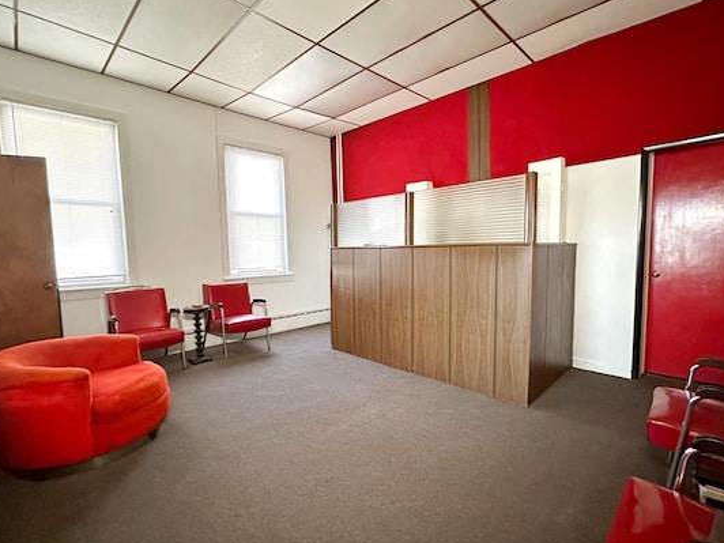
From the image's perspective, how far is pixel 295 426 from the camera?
2.73 metres

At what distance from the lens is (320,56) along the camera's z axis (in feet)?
12.5

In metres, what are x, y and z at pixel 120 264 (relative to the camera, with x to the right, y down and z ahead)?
(-2.94, -0.08, 4.33)

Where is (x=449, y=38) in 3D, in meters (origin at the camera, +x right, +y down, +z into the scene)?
(0.88, -2.31, 3.47)

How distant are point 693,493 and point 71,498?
318cm

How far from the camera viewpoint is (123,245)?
4.33 metres

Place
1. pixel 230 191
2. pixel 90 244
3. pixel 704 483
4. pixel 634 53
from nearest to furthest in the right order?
pixel 704 483 → pixel 634 53 → pixel 90 244 → pixel 230 191

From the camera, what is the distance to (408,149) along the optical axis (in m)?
5.38

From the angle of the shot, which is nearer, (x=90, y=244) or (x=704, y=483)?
(x=704, y=483)

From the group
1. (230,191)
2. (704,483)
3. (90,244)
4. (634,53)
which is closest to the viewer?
(704,483)

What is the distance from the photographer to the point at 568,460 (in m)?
2.19

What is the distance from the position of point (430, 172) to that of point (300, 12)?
2698 mm

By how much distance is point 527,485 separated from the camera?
1.97 meters

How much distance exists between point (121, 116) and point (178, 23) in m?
1.65

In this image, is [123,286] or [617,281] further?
[123,286]

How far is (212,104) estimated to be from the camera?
497 centimetres

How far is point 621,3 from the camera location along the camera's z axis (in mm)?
2973

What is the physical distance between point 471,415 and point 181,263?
4085mm

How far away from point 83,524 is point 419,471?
1801 mm

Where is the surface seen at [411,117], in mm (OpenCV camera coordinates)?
(766, -2335, 5305)

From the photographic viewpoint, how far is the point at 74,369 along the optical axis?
2163 millimetres

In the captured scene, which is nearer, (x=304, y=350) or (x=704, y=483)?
(x=704, y=483)

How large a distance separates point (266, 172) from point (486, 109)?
3.41m
